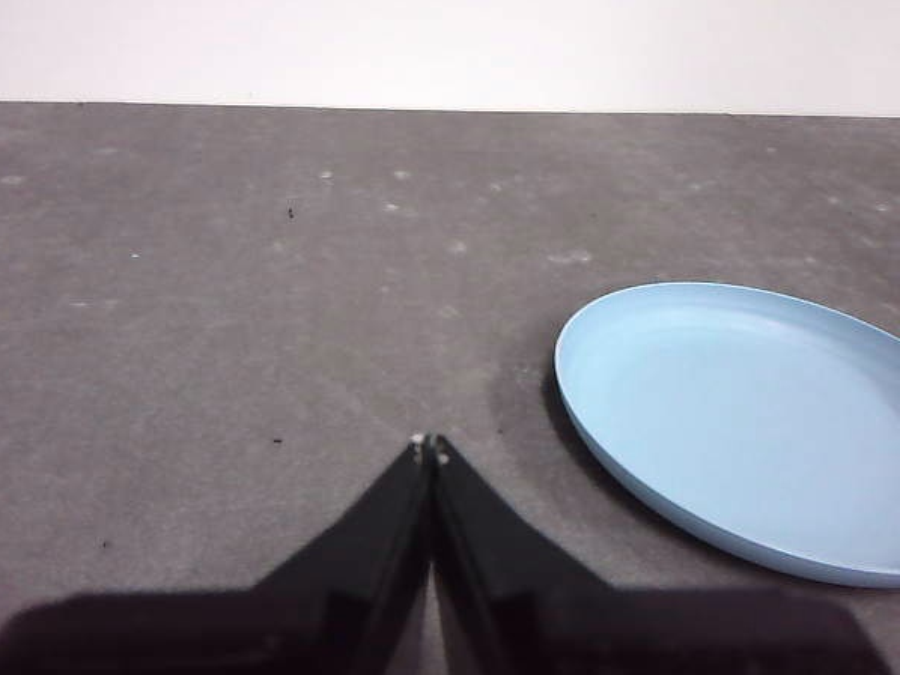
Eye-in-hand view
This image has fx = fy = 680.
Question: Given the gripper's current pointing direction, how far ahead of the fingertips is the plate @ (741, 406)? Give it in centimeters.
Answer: Looks like 18.5 centimeters.

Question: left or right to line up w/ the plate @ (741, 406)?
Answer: Confirmed: right.

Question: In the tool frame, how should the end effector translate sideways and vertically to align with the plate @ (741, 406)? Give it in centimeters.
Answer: You'd move 15.2 centimeters to the right and 8.5 centimeters down.

